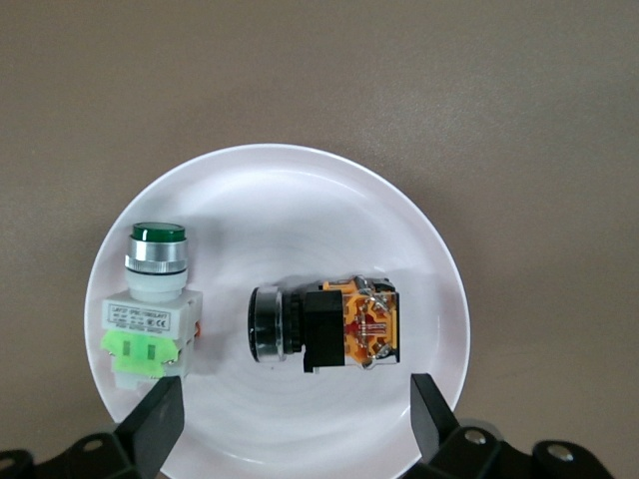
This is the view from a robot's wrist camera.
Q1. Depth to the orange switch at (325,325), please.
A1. Approximately 0.171 meters

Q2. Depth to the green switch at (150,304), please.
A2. Approximately 0.174 meters

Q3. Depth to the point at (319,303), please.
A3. Approximately 0.173 meters

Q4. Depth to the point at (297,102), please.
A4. Approximately 0.185 meters

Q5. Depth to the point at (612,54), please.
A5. Approximately 0.174 meters

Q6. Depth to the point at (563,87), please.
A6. Approximately 0.178 meters

